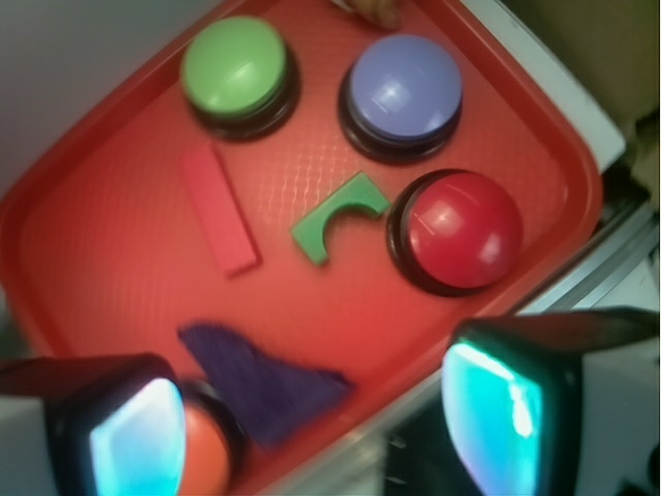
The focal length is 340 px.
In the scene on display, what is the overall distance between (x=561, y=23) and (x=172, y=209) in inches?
13.11

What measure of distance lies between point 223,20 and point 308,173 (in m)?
0.123

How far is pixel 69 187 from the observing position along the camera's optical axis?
264 mm

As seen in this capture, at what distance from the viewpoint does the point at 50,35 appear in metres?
0.204

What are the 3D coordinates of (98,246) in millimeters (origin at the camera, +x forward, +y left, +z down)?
(258, 167, -5)

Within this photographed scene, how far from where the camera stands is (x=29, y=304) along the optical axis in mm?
254

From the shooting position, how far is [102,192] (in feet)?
0.856

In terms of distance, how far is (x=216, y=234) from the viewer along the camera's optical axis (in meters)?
0.239

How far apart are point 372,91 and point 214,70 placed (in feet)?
0.356

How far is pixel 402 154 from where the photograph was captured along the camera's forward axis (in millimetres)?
232

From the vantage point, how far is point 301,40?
25.8 centimetres

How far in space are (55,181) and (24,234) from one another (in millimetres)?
52

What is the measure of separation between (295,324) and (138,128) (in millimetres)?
196

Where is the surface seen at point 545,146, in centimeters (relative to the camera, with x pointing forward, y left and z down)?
(23.9, -17.0, -7.8)

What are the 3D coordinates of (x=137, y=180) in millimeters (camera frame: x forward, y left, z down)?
(259, 136, -56)

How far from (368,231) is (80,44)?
0.244 meters

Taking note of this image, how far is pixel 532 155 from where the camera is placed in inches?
9.47

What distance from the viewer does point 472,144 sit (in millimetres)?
244
